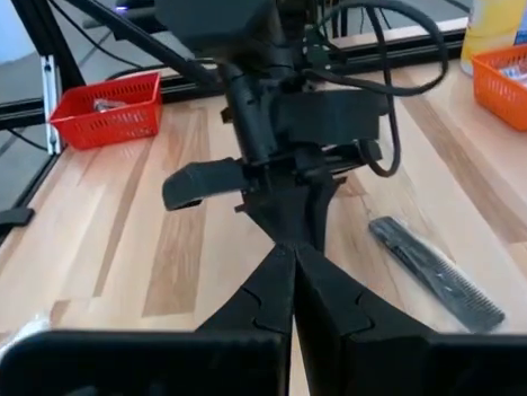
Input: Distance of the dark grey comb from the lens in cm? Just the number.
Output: 26.7
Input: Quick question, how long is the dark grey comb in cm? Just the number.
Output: 12.3
